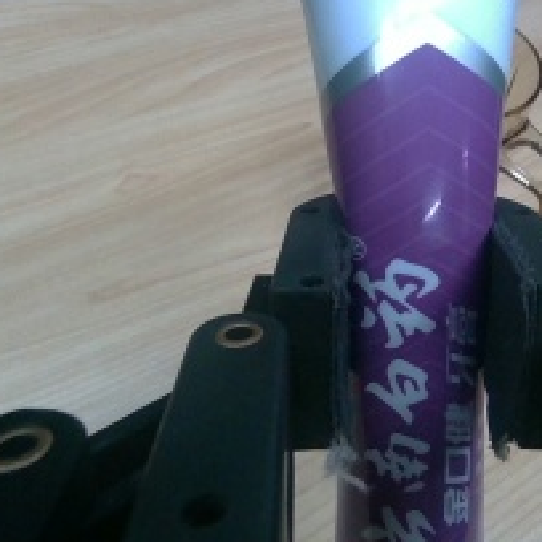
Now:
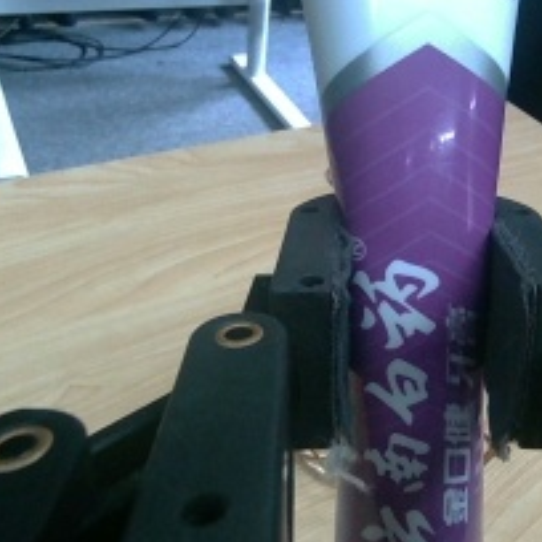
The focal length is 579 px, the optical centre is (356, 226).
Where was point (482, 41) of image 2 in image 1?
moved
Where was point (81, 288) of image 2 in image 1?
[130, 89]
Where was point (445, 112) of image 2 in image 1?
moved
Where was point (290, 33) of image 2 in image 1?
out of view
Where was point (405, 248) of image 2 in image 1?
moved
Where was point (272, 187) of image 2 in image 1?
out of view
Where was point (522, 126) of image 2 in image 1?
out of view
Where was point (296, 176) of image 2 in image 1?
out of view
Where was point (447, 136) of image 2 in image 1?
moved
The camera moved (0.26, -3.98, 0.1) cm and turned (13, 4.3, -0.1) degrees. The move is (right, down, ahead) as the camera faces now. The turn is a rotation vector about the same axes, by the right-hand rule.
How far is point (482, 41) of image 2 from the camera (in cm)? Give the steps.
Match in image 1: it moved, so can't triangulate
Depth ≈ 8.0 cm
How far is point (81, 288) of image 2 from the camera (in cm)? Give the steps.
Match in image 1: (130, 89)
Lens distortion: small
Corrected for the turn = (130, 89) rotated by (-13, -4.3, 0.1) degrees = (85, 220)
Disparity in y = 220 − 288 = -68 px
Pixels from centre = 220 − 226 = -6 px
Depth = (focal length × move down − pixels from centre × move ahead) / disparity = (579 × (-3.98) − (-6) × 0.1) / (-68) = (-2304.42 − (-0.6)) / (-68) = -2303.82 / (-68) = 33.9 cm
